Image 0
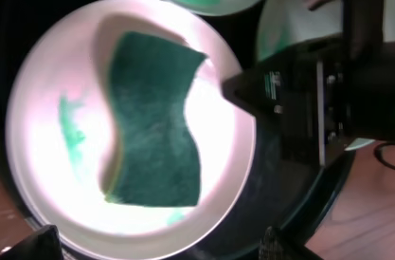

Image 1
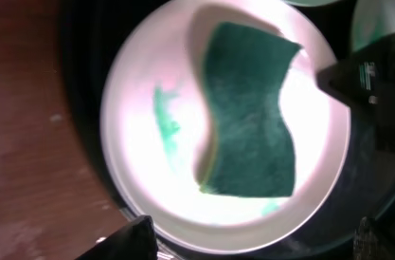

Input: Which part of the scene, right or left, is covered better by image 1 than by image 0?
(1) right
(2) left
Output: (2) left
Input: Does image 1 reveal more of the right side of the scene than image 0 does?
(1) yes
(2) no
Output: (2) no
